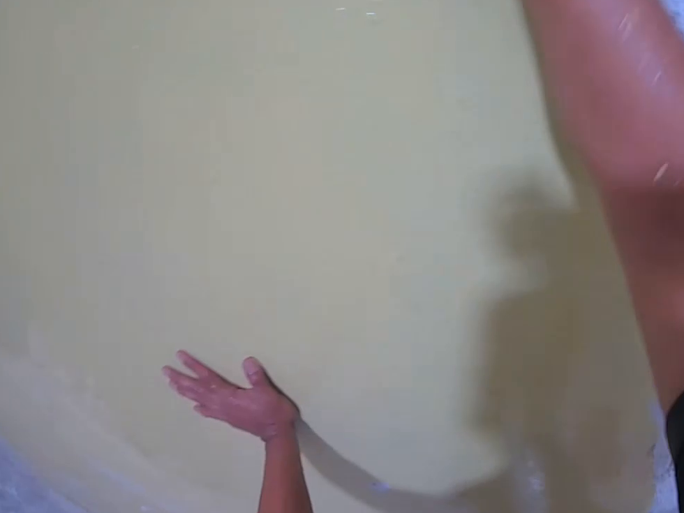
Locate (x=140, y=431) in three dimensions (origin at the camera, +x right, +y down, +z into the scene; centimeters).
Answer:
(-36.9, 30.1, 65.1)

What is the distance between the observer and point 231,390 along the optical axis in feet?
1.659

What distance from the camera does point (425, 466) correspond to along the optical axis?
1.926 feet

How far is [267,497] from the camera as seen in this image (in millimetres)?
430

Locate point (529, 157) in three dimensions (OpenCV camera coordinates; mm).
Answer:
(139, -75, 293)

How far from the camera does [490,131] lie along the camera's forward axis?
0.940 feet

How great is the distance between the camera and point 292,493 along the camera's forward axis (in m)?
0.436

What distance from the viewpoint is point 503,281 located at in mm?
372

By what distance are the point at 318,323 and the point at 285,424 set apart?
0.155 meters

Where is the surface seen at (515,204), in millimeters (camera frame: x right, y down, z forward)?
(139, -42, 324)

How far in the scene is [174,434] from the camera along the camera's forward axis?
629mm

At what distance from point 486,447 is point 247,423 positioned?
1.080 ft

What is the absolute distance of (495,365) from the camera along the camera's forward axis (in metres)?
0.437

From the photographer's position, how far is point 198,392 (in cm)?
51.7

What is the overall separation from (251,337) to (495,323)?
0.257 meters

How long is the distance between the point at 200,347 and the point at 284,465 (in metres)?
0.169
